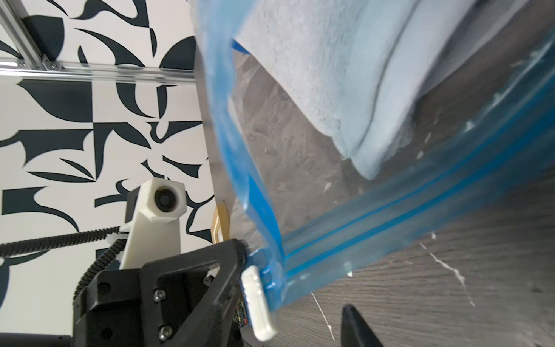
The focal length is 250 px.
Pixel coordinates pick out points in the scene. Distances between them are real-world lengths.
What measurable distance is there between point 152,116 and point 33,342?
714 mm

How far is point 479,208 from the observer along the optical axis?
0.343ft

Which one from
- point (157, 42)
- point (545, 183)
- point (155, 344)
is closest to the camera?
point (545, 183)

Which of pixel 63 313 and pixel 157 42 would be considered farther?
pixel 157 42

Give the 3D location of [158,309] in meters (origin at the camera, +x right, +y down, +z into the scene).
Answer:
(-0.073, 0.078, 0.160)

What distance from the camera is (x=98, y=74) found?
0.750 metres

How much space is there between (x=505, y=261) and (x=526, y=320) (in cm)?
2.0

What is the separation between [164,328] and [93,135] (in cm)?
73.0

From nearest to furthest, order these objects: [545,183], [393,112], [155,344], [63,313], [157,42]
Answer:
[545,183] → [393,112] → [155,344] → [63,313] → [157,42]

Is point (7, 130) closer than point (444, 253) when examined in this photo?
No

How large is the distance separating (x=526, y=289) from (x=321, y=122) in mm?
113

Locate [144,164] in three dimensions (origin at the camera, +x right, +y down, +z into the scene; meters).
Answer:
(-0.377, -0.024, 0.735)

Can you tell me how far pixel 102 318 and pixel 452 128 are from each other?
0.690 feet

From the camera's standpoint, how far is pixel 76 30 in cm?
64.4

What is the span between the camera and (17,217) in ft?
1.969

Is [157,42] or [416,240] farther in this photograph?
[157,42]

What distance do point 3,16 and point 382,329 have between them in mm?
861

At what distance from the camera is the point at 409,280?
0.466ft

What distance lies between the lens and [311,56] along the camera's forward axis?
0.428 ft

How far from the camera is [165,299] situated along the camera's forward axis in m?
0.163

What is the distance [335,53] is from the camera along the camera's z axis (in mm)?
119

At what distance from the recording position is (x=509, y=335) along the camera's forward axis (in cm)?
9.9

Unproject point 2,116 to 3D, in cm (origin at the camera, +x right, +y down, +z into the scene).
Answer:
(-68.4, -13.3, 65.2)
